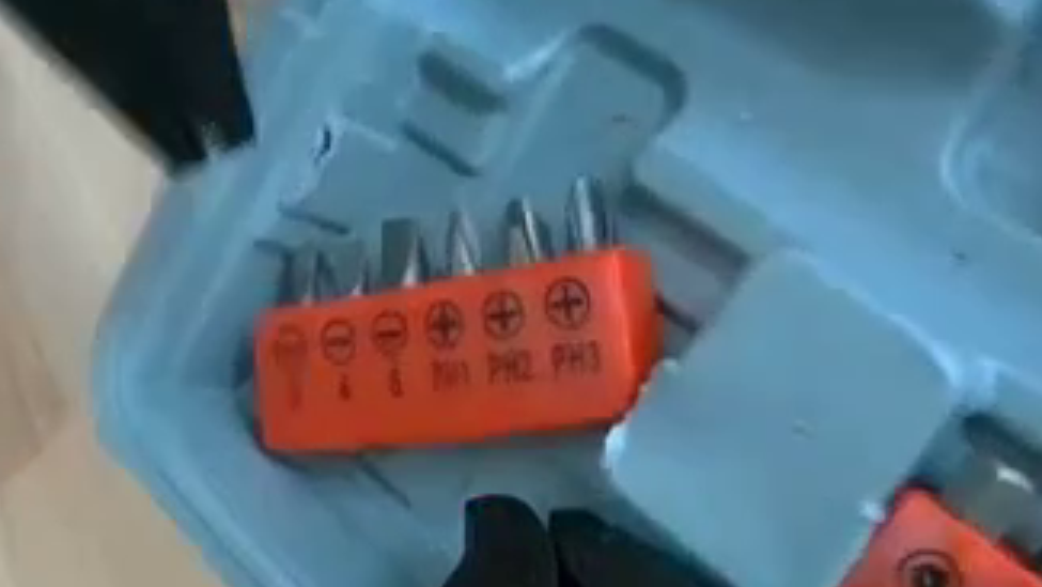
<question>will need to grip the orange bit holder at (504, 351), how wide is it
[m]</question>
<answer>0.017</answer>
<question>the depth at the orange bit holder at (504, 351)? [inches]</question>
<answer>4.2</answer>
